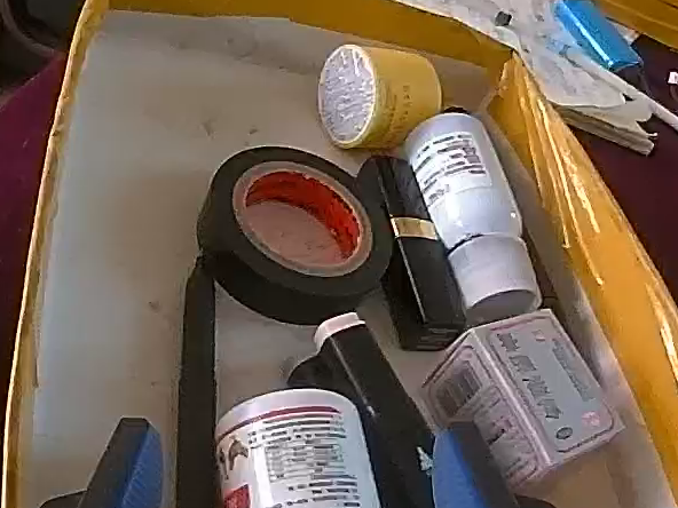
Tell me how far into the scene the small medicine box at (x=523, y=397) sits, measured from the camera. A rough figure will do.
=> approx. 18 cm
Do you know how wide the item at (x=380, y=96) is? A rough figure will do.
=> approx. 5 cm
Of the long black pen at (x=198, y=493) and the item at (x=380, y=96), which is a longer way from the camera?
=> the item at (x=380, y=96)
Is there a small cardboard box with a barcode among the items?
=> Yes, a small cardboard box with a barcode is present.
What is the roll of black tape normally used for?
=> Wrapping, insulating or binding things.
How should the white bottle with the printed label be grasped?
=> Gently around its body, without crushing it.
